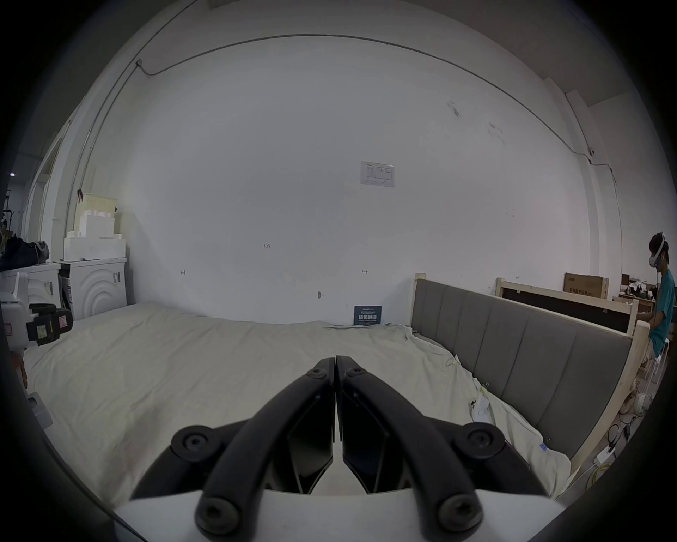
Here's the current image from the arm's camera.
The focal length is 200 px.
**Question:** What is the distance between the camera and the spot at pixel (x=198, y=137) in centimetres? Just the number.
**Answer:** 104.6

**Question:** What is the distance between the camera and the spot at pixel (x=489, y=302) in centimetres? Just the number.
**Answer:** 54.2

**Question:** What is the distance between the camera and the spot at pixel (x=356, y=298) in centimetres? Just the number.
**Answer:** 123.1

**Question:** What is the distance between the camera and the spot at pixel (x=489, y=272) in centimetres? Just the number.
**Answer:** 130.3

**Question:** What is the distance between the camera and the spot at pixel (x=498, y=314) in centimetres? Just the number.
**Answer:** 48.5

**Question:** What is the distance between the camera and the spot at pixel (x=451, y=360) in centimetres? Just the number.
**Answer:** 64.8

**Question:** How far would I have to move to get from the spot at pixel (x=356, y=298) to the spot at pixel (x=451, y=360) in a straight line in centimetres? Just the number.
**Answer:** 69.1

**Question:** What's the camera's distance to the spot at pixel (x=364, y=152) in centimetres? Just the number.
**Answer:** 116.2

